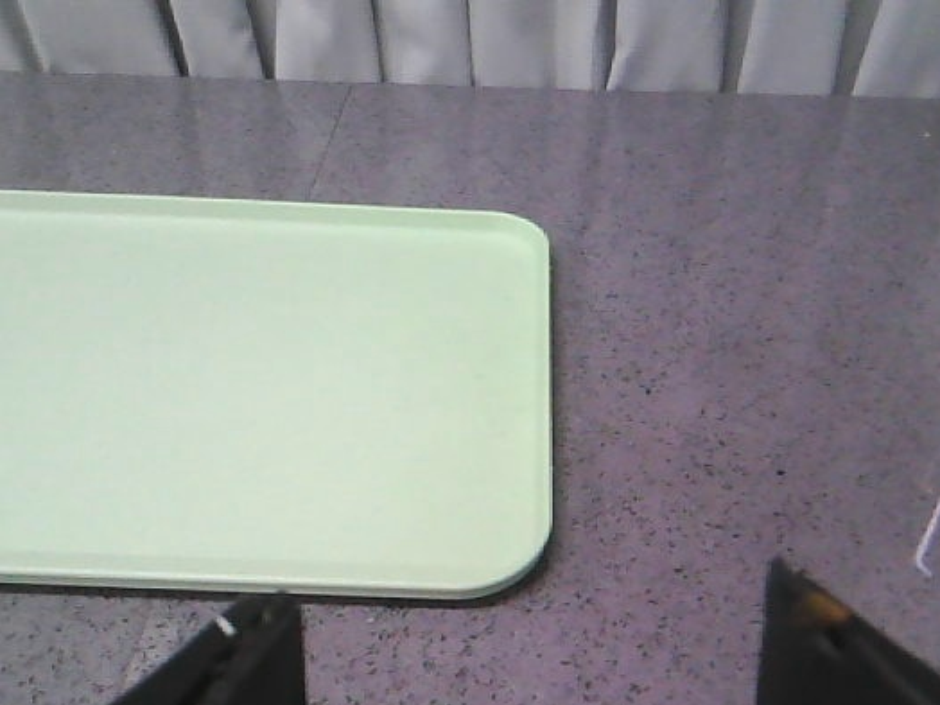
Say how far the tool tip is from the tray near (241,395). In centimeters, please. Answer: About 29.5 cm.
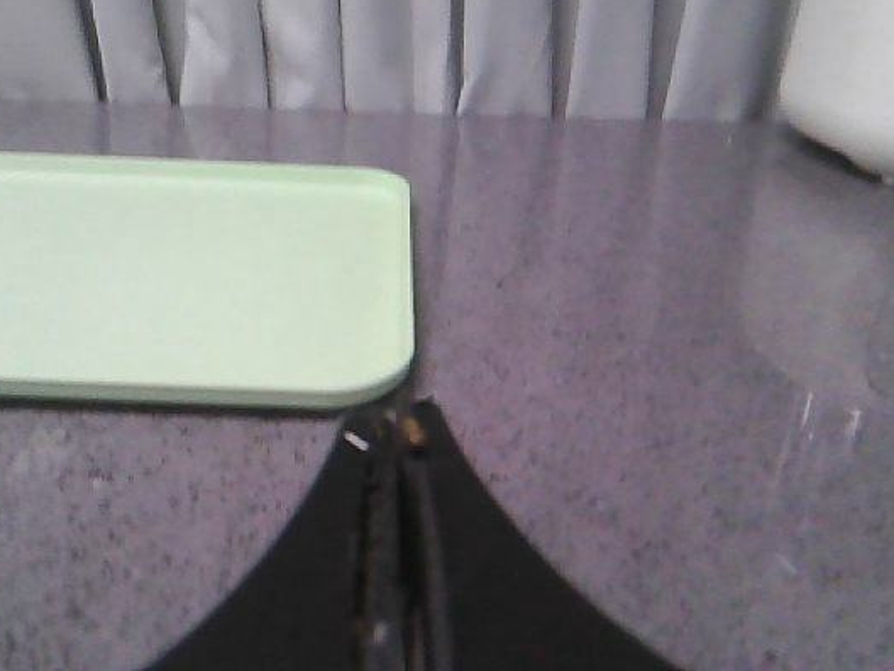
Say how far the tool tip is from the tray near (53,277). In centimeters, please. Answer: About 33.2 cm.
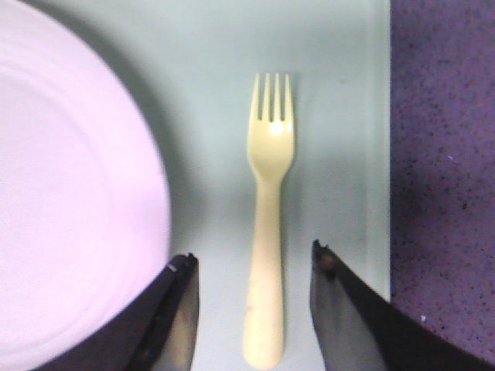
Say how far the tool tip is from the plate near (85,216). In centimeters, please. Answer: About 13.1 cm.
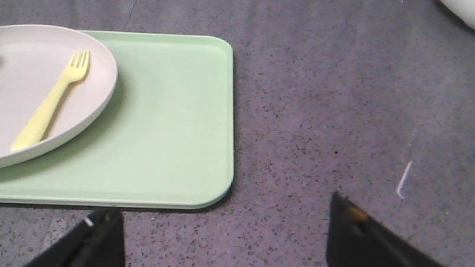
Say how far the tool tip is from the fork. In centimeters, please. Answer: About 28.8 cm.
